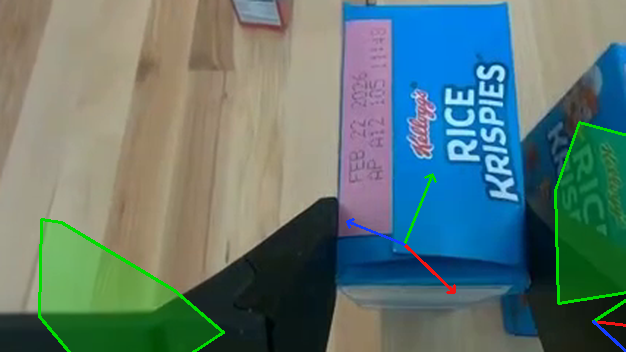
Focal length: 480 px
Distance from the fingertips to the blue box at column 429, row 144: 2 cm.
